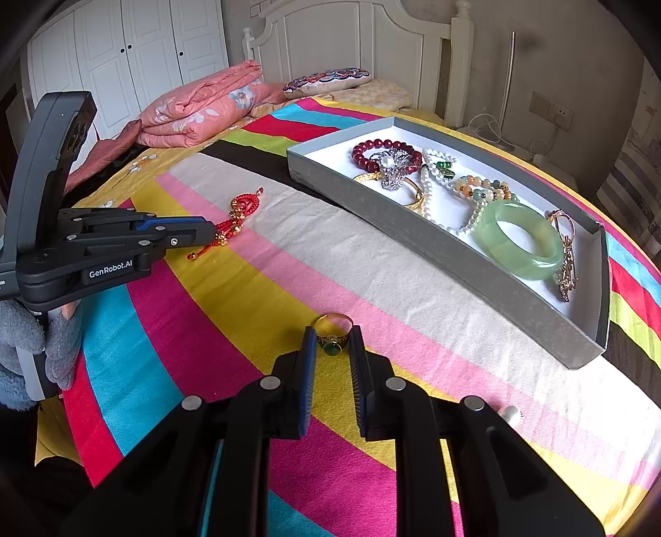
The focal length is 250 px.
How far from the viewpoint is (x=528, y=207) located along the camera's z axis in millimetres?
165

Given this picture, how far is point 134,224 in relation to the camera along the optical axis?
15.1cm

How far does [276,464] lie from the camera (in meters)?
0.091

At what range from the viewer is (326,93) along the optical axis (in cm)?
77.5

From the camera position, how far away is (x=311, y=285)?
15.5 cm

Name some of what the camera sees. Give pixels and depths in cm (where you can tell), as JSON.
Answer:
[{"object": "green stone", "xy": [333, 336], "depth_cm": 12.7}, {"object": "pale green jade bangle", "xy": [519, 238]}, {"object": "dark red bead bracelet", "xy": [372, 167]}, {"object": "striped bedspread", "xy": [231, 314], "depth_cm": 14.4}]

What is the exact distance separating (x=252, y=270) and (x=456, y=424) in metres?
0.146

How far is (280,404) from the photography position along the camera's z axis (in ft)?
0.233

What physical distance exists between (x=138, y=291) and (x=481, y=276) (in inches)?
9.54

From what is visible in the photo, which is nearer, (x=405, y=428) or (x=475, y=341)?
(x=405, y=428)

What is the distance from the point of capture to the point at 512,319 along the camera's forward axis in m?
0.125

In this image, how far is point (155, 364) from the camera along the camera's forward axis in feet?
0.400

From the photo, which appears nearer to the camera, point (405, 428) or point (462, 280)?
point (405, 428)

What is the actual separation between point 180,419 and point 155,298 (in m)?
0.133

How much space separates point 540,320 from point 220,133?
3.790 ft

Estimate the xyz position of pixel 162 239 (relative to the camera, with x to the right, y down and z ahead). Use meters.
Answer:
(-0.106, -0.021, 0.133)

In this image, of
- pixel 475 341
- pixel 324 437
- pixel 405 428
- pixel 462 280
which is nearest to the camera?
pixel 405 428

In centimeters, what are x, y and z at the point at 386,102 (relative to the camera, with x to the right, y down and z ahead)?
(20.5, -64.5, 79.1)
